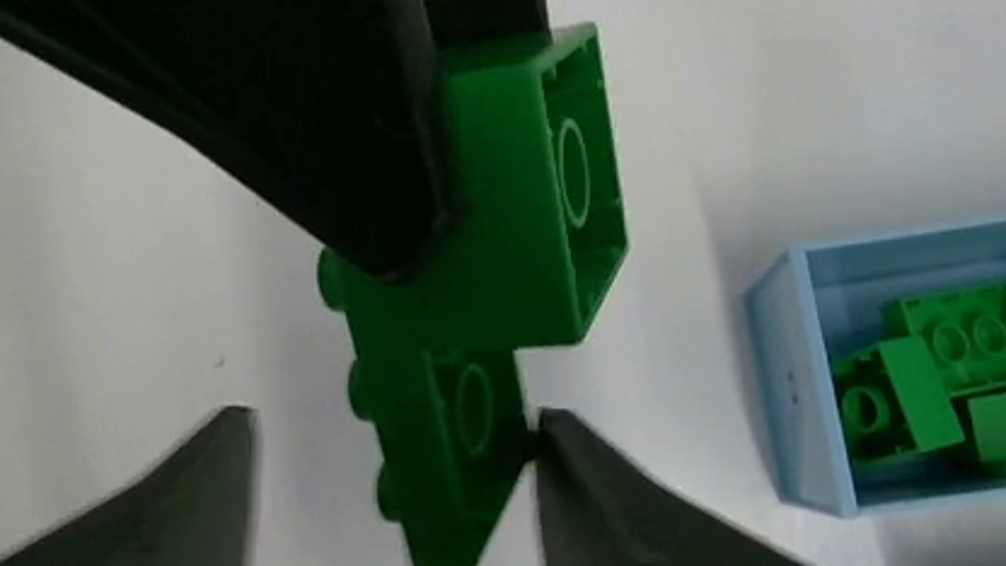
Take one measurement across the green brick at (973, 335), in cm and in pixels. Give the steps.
Real size: about 3.2 cm
Edges: (967, 288), (981, 391)
Size in the image = sqrt((981 - 967)^2 + (391 - 288)^2) = 104 px
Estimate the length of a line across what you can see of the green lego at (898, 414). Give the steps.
Real size: about 3.1 cm
Edges: (880, 344), (910, 456)
Size in the image = sqrt((910 - 880)^2 + (456 - 344)^2) = 116 px
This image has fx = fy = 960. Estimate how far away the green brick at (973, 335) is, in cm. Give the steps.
Distance = focal length * real size / size in the image = 960 * 3.2 / 104 = 29.5 cm
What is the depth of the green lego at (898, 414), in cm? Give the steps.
Distance = focal length * real size / size in the image = 960 * 3.1 / 116 = 25.7 cm
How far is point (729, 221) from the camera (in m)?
0.333
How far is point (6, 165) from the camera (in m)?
0.381
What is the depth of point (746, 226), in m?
0.332
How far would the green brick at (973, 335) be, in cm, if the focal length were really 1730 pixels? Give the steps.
Distance = focal length * real size / size in the image = 1730 * 3.2 / 104 = 53.2 cm
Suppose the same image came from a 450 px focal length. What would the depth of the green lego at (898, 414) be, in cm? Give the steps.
Distance = focal length * real size / size in the image = 450 * 3.1 / 116 = 12.0 cm
